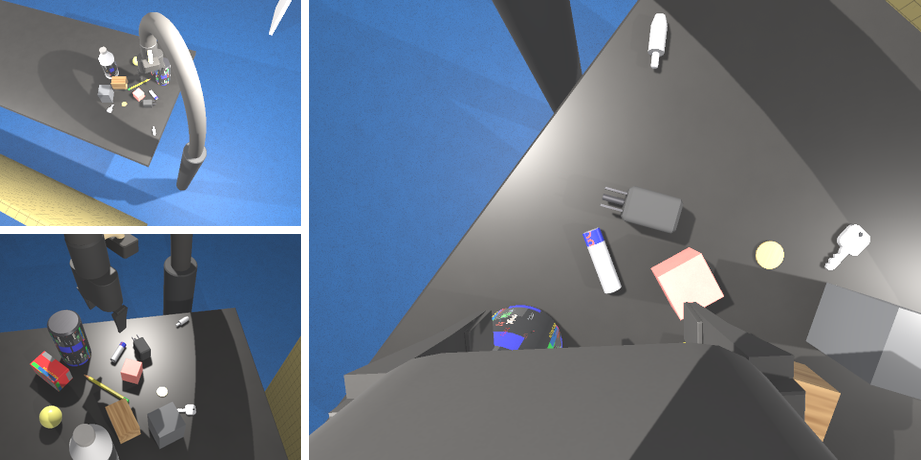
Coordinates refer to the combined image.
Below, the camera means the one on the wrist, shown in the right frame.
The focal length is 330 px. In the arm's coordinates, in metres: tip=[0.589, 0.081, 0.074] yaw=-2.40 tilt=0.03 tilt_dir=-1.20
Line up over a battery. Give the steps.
Battery: at (602, 260)
Where the gripper would land: (595, 268)
Gap right in the image ≈ 0.005 m
Gap up in the image ≈ 0.007 m
Image right, in the arm's axes = (cos(yaw), sin(yaw)) = (cos(-2.40), sin(-2.40)) = (-0.737, -0.675)
Image up, in the arm's axes = (-sin(yaw), cos(yaw)) = (0.675, -0.737)
Move = gap right × image right + gap up × image up = 0.005 × (-0.737, -0.675) + 0.007 × (0.675, -0.737) = (0.001, -0.009) m
Target = tip + move = (0.589, 0.081) + (0.001, -0.009) = (0.590, 0.072) m
Length of the move = √(0.001² + (-0.009)²) = 0.009 m
Lined up to begin with (within 0.02 m)? 0.009 < 0.02, so yes
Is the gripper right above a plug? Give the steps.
Plug: at (647, 208)
Where the gripper would land: (595, 268)
Gap right in the image ≈ 0.039 m
Gap up in the image ≈ 0.046 m
Image right, in the arm's axes = (cos(yaw), sin(yaw)) = (cos(-2.40), sin(-2.40)) = (-0.737, -0.675)
Image up, in the arm's axes = (-sin(yaw), cos(yaw)) = (0.675, -0.737)
Move = gap right × image right + gap up × image up = 0.039 × (-0.737, -0.675) + 0.046 × (0.675, -0.737) = (0.002, -0.060) m
Target = tip + move = (0.589, 0.081) + (0.002, -0.060) = (0.591, 0.021) m
Length of the move = √(0.002² + (-0.060)²) = 0.060 m
Lined up (within 0.02 m)? 0.060 ≥ 0.02, so no
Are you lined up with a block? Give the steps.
Block: at (869, 338)
Where the gripper would land: (595, 268)
Gap right in the image ≈ 0.180 m
Gap up in the image ≈ -0.046 m
Image right, in the arm's axes = (cos(yaw), sin(yaw)) = (cos(-2.40), sin(-2.40)) = (-0.737, -0.675)
Image up, in the arm's axes = (-sin(yaw), cos(yaw)) = (0.675, -0.737)
Move = gap right × image right + gap up × image up = 0.180 × (-0.737, -0.675) + (-0.046) × (0.675, -0.737) = (-0.164, -0.088) m
Target = tip + move = (0.589, 0.081) + (-0.164, -0.088) = (0.425, -0.007) m
Length of the move = √((-0.164)² + (-0.088)²) = 0.186 m
Lined up (within 0.02 m)? 0.186 ≥ 0.02, so no
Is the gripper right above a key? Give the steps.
Key: at (849, 245)
Where the gripper would land: (595, 268)
Gap right in the image ≈ 0.204 m
Gap up in the image ≈ 0.010 m
Image right, in the arm's axes = (cos(yaw), sin(yaw)) = (cos(-2.40), sin(-2.40)) = (-0.737, -0.675)
Image up, in the arm's axes = (-sin(yaw), cos(yaw)) = (0.675, -0.737)
Move = gap right × image right + gap up × image up = 0.204 × (-0.737, -0.675) + 0.010 × (0.675, -0.737) = (-0.144, -0.145) m
Target = tip + move = (0.589, 0.081) + (-0.144, -0.145) = (0.445, -0.064) m
Length of the move = √((-0.144)² + (-0.145)²) = 0.204 m
Lined up (within 0.02 m)? 0.204 ≥ 0.02, so no
